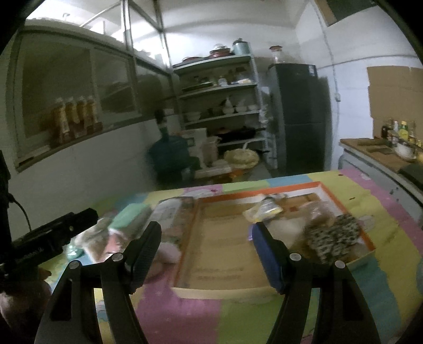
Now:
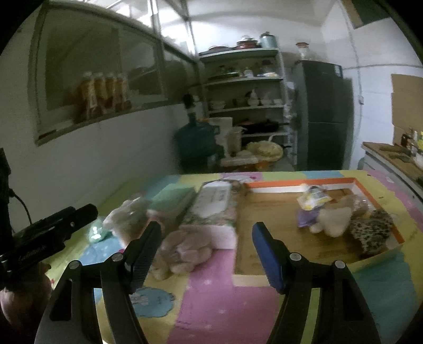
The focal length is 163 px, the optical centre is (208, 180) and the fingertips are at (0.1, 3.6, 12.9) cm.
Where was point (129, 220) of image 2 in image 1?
[95, 238]
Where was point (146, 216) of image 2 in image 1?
[108, 234]
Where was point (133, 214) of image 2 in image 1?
[99, 232]
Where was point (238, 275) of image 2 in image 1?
[181, 288]
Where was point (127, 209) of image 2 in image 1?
[94, 228]
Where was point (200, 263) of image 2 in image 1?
[153, 276]
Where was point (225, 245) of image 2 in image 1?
[174, 260]
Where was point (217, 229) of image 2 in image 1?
[162, 245]
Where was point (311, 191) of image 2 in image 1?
[263, 202]
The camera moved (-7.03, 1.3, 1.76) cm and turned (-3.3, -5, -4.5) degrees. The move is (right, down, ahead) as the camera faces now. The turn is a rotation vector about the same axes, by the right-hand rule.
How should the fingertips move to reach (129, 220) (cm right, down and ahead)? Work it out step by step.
In image 1: (95, 238)
Lens distortion: too large to triangulate
Depth ≈ 25.8 cm
Right of the camera ≈ -13.9 cm
Down from the camera ≈ 6.9 cm
Offset = (right, down, depth) - fingertips = (-13.9, 6.9, 25.8) - (0.1, 3.6, 12.9) = (-14.0, 3.3, 12.9) cm
Between the fingers? no
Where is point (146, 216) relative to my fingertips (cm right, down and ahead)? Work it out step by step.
In image 1: (108, 234)
Lens distortion: too large to triangulate
Depth ≈ 28.4 cm
Right of the camera ≈ -11.5 cm
Down from the camera ≈ 6.6 cm
Offset = (right, down, depth) - fingertips = (-11.5, 6.6, 28.4) - (0.1, 3.6, 12.9) = (-11.6, 3.0, 15.5) cm
Between the fingers? no
